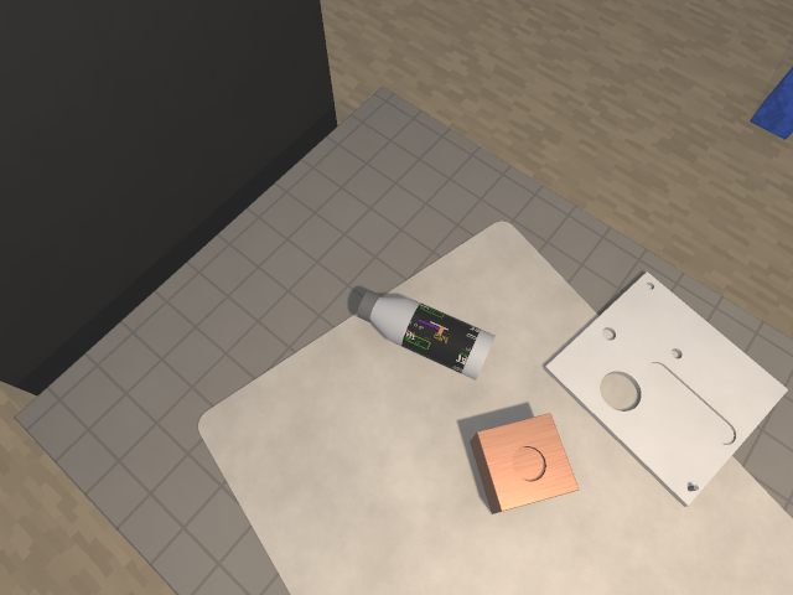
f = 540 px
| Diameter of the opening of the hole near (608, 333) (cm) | 1.4 centimetres |
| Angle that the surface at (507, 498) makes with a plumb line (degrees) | 90° |
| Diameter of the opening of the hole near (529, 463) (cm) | 2.9 centimetres |
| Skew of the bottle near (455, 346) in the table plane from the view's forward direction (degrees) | 64° |
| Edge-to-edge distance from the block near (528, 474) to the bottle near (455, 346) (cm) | 5.1 centimetres |
